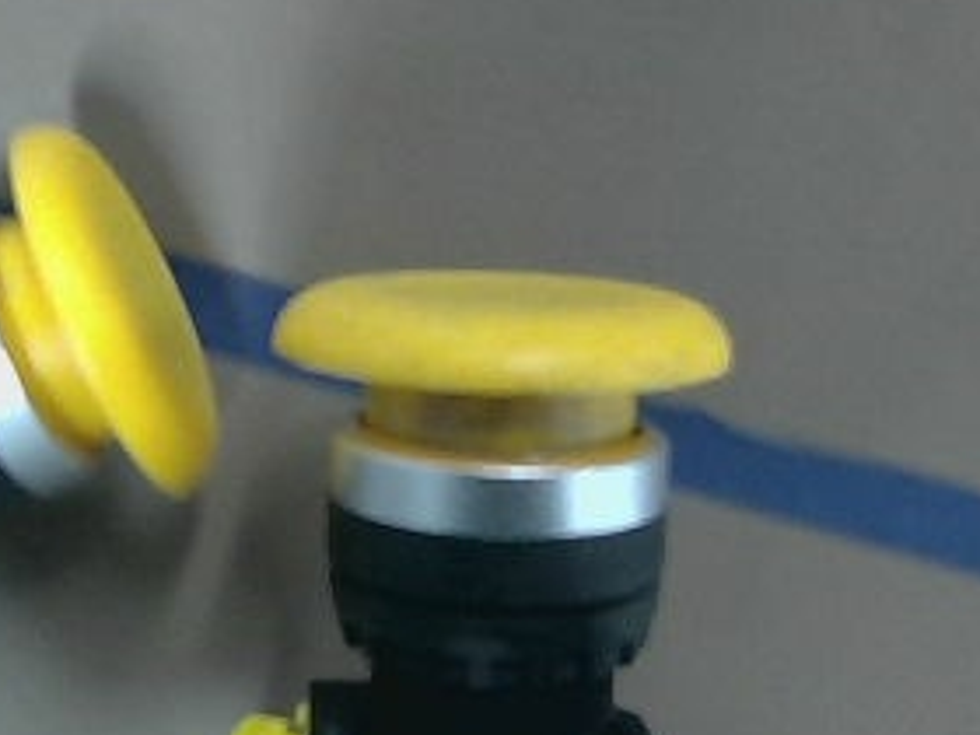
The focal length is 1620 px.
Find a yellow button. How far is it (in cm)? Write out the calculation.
Position in the image: (502, 337)
Opposite edges: (274, 329), (729, 339)
Span in the image = √((729 − 274)² + (339 − 329)²) = 455 px
Actual span ≈ 3.8 cm
Distance = focal length × actual span / span in the image = 1620 × 3.8 / 455 = 13.5 cm
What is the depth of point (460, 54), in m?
0.180
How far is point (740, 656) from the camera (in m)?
0.184
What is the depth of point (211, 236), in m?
0.178
